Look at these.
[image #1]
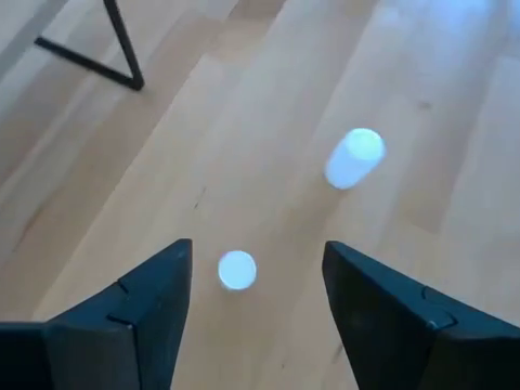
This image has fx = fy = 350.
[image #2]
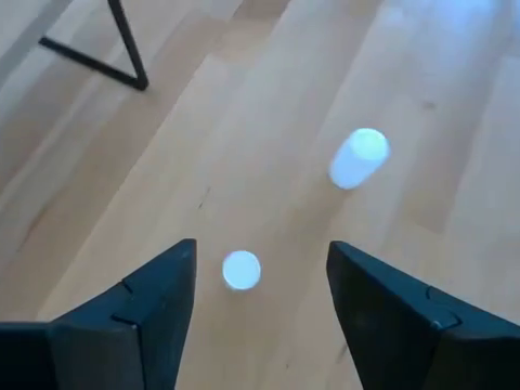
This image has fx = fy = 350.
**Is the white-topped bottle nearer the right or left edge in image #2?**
right

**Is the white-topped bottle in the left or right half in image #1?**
right

